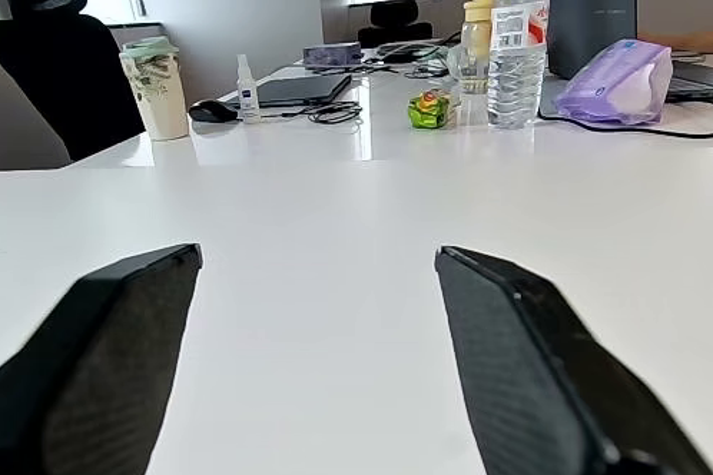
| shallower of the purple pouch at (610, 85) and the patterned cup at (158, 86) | purple pouch |
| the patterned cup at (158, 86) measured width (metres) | 0.074 |
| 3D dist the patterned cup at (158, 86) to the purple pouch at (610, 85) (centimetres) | 64.8 |
